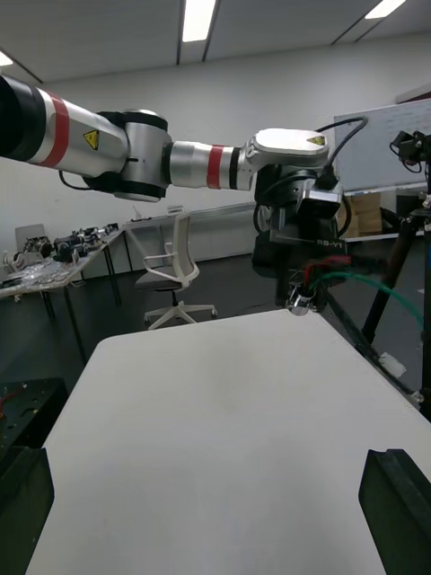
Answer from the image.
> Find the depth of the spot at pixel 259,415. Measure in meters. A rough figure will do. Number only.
0.69
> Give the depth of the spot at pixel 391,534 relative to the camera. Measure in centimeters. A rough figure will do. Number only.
8
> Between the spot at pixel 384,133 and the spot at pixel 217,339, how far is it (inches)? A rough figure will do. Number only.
174
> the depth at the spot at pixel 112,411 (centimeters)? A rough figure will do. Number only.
78
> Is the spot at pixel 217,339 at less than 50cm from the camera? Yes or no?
no
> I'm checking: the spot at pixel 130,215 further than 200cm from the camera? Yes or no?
yes
